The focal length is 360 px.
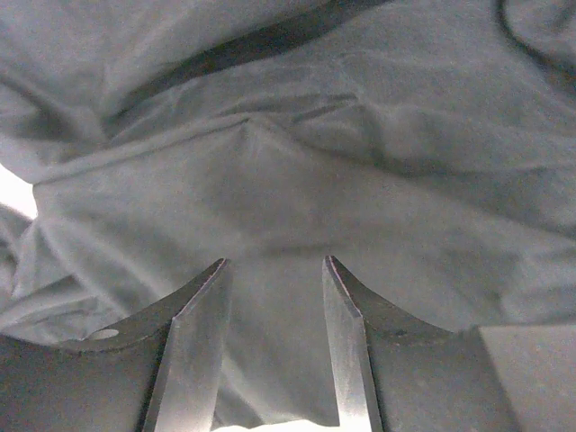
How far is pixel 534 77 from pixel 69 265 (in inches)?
9.01

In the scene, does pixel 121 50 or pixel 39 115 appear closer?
pixel 121 50

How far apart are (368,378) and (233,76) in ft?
0.50

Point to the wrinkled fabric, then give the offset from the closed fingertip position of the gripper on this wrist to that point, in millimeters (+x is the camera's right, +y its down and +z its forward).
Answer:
(288,162), offset (5, -45, 15)

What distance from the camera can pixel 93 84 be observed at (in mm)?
206

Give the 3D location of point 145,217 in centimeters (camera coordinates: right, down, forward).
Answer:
(-7.4, -0.1, 18.1)

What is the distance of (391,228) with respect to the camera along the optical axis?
16.5cm

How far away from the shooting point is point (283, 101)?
16.8 cm

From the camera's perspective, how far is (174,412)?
0.08m

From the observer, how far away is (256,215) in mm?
181

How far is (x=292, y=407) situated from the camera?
227 mm

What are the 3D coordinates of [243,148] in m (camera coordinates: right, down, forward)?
(-0.021, -0.033, 0.165)

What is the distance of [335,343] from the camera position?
116 millimetres

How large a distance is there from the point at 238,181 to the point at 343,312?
96mm

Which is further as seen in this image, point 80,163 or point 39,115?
point 39,115

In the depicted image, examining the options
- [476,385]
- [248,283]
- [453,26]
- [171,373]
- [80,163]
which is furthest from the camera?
[248,283]

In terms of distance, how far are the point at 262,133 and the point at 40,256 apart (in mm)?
147

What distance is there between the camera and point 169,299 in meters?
0.10
